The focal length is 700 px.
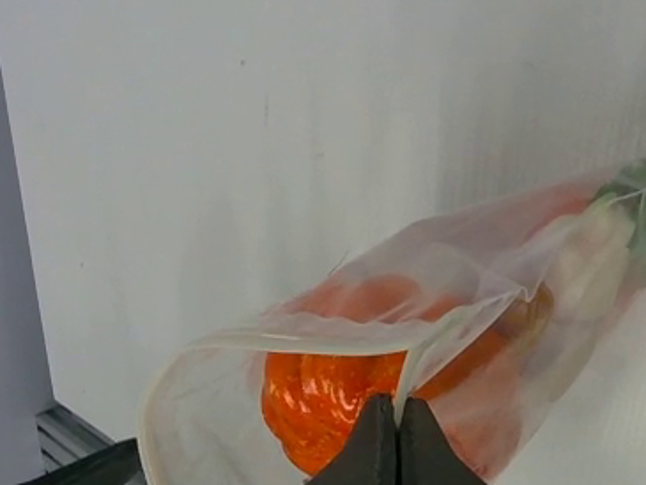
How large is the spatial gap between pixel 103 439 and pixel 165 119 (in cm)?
35.0

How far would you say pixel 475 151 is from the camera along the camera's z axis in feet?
1.02

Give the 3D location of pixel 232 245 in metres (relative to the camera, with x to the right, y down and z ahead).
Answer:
(-0.056, 0.003, 0.454)

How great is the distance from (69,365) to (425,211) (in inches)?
18.36

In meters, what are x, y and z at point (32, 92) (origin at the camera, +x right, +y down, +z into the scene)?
(-0.231, -0.118, 0.601)

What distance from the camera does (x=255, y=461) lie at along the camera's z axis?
0.21m

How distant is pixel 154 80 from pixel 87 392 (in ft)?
1.08

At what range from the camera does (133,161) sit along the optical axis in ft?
1.69

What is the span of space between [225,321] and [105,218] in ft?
0.49

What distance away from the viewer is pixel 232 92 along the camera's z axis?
16.64 inches

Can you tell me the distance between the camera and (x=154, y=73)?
0.47m

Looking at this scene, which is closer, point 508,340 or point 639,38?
point 508,340

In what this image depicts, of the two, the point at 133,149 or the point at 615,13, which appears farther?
the point at 133,149

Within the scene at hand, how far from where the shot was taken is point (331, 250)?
1.279 feet

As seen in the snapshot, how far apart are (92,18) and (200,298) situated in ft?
0.67

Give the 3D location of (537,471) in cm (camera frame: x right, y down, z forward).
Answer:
(10.4, 11.1, 31.9)

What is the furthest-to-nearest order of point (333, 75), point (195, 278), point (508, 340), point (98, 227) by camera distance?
1. point (98, 227)
2. point (195, 278)
3. point (333, 75)
4. point (508, 340)

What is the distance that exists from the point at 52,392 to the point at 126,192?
13.67 inches

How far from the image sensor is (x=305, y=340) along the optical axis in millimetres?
169

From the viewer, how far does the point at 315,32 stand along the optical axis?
0.37 m

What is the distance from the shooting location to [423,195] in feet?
1.10

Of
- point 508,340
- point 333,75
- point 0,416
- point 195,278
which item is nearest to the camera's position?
point 508,340
